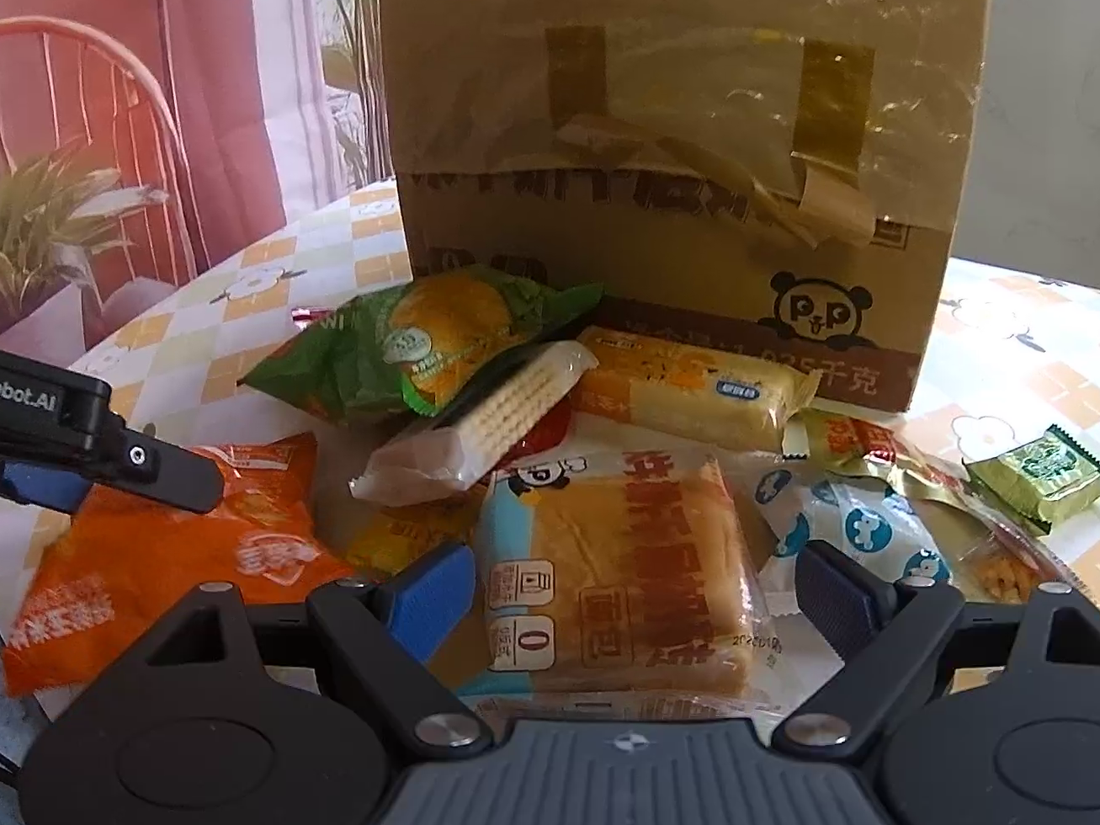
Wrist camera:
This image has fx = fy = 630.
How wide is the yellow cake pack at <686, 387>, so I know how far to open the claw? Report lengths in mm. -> 41
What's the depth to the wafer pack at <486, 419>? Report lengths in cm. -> 21.5
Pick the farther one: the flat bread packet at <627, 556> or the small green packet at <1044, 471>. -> small green packet
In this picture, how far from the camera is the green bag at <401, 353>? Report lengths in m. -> 0.217
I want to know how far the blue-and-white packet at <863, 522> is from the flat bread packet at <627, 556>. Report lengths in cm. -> 7.9
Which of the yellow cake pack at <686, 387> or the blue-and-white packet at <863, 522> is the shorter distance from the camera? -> blue-and-white packet
